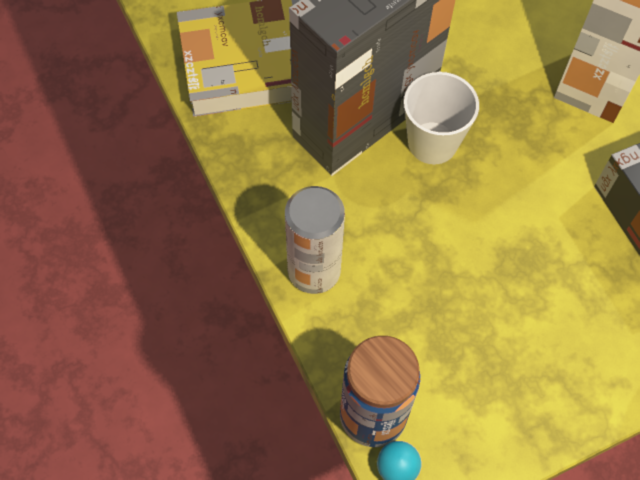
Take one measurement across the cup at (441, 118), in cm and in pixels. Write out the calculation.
Physical size: about 9.4 cm
Endpoints: (441, 72), (441, 162)
Size in pixels = 162 - 72 = 90 px
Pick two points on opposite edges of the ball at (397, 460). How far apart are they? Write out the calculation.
Physical size: about 3.8 cm
Endpoints: (377, 460), (420, 460)
Size in pixels = 420 - 377 = 43 px
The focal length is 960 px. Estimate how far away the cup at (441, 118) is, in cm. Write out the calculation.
Distance = focal length * physical size / size in pixels = 960 * 9.4 / 90 = 100.3 cm
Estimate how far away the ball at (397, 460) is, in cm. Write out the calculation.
Distance = focal length * physical size / size in pixels = 960 * 3.8 / 43 = 84.8 cm
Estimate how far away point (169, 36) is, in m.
1.09
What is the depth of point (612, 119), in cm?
104.2
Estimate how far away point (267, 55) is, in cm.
104.4
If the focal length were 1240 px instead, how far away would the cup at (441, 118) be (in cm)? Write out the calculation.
Distance = focal length * physical size / size in pixels = 1240 * 9.4 / 90 = 129.5 cm
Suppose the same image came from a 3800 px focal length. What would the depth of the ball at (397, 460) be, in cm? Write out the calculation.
Distance = focal length * physical size / size in pixels = 3800 * 3.8 / 43 = 335.8 cm
